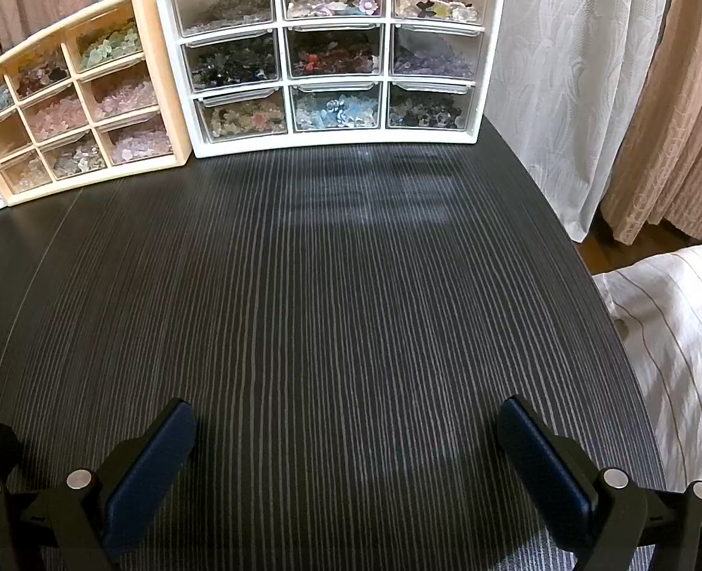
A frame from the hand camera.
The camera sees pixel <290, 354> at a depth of thirteen centimetres.
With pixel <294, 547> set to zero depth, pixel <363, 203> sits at nine centimetres.
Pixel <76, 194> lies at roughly twenty centimetres from the camera.
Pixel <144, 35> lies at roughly fourteen centimetres from the camera.
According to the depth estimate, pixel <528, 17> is fifty-two centimetres from the camera.
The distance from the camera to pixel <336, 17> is fifteen centimetres.
